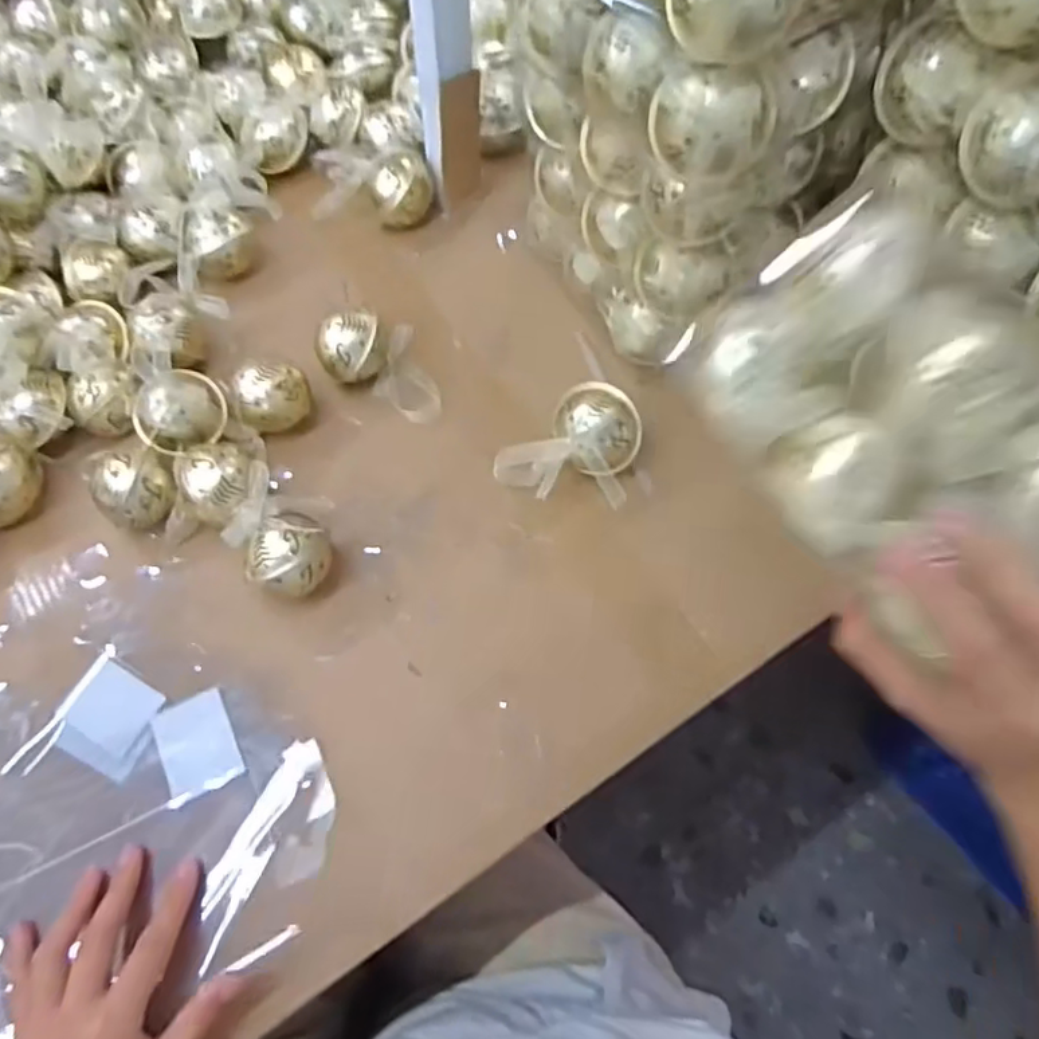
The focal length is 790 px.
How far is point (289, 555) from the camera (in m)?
0.49
